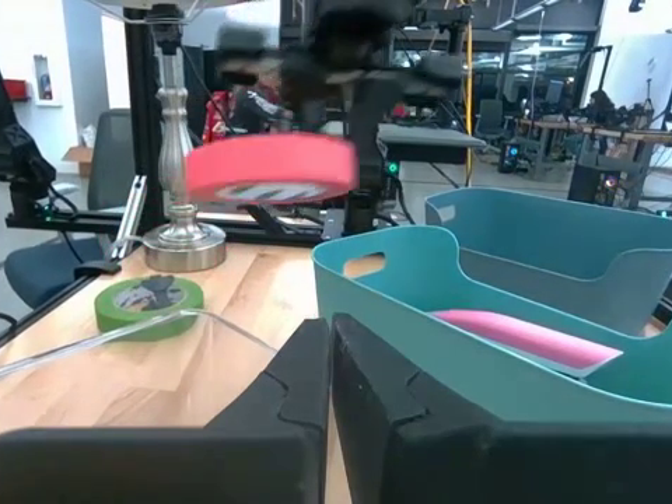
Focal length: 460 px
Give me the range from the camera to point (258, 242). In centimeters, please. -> 77.0 cm
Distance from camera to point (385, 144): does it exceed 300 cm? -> no
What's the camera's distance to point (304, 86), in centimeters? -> 32.2 cm
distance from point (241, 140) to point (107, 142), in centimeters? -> 189.1 cm
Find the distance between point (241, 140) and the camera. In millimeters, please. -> 271 mm
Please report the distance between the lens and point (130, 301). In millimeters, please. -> 487 mm
